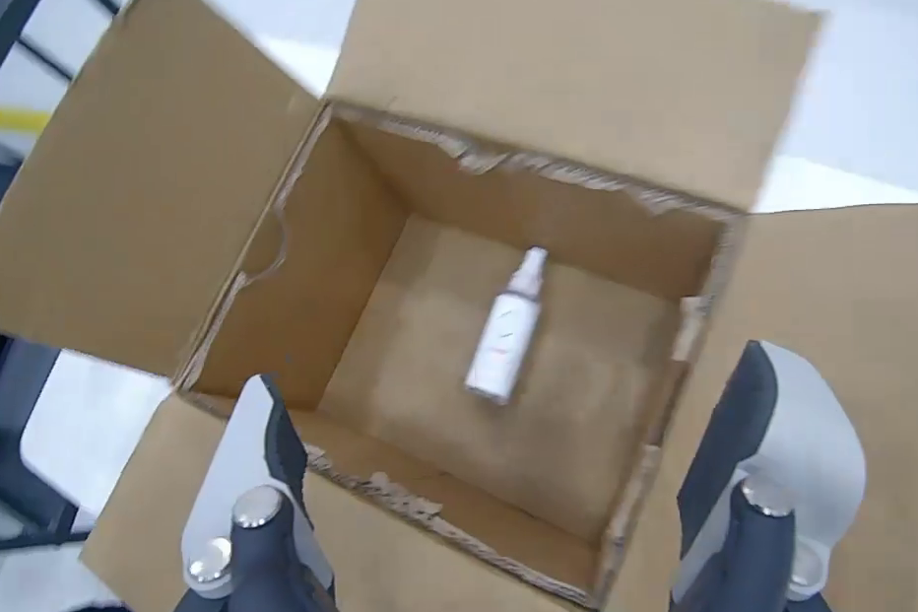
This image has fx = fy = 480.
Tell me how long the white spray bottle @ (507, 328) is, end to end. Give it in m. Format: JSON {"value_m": 0.138}
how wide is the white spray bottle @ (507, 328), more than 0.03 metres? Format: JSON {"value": true}
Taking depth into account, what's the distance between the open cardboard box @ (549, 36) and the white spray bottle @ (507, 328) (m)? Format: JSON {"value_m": 0.220}
